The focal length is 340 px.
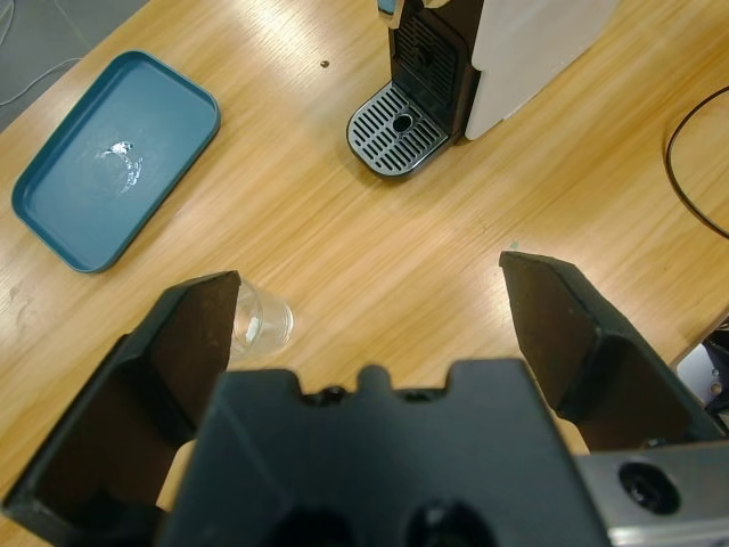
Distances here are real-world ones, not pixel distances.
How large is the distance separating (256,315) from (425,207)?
7.46 inches

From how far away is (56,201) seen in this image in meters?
0.374

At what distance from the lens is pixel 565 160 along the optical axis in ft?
1.078

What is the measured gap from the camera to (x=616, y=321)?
76 millimetres

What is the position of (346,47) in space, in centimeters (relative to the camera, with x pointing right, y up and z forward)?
(-2.7, 27.1, 36.8)

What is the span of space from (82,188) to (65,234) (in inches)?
2.13

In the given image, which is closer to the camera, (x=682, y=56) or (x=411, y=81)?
(x=411, y=81)

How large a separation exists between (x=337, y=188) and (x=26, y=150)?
387 mm

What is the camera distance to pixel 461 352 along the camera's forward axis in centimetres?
31.3

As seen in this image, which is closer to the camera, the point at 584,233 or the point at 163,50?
the point at 584,233

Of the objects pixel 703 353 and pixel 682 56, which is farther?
pixel 682 56

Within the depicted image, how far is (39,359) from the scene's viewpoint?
35.2cm

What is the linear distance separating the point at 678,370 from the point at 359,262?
11.69 inches

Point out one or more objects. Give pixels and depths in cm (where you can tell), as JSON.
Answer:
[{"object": "grate", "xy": [399, 128], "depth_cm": 32.3}, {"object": "glass", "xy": [260, 323]}]

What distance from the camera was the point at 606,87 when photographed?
1.098 feet

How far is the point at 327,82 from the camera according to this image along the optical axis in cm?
36.4

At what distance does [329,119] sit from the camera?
358 millimetres

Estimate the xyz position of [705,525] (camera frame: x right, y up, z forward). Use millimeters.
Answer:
(43, -30, 41)
